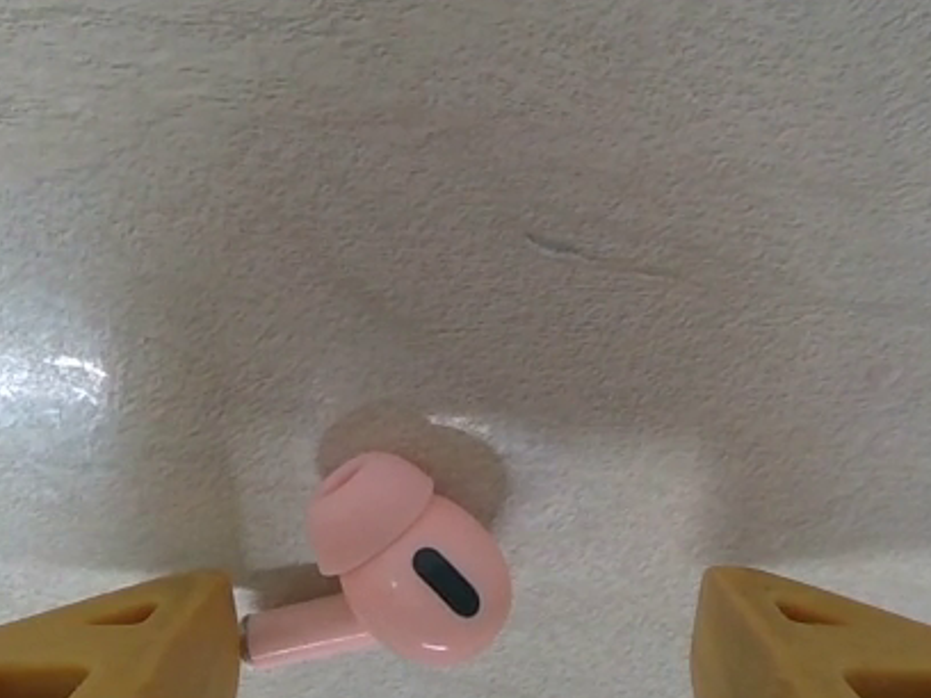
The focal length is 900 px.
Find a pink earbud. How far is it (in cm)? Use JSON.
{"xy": [423, 573], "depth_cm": 8.6}
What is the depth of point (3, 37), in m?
0.077
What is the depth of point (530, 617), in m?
0.104
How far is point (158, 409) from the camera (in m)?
0.092
